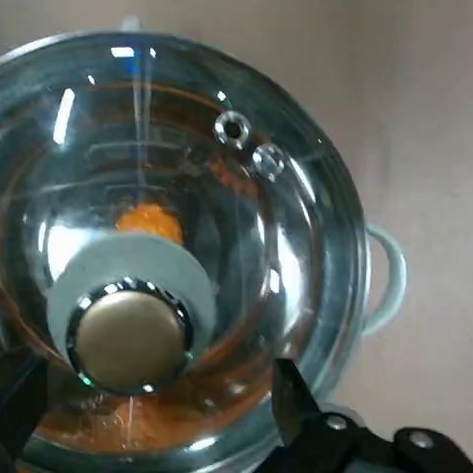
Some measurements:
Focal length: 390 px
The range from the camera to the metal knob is 124 mm.
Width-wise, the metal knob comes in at 38 mm.
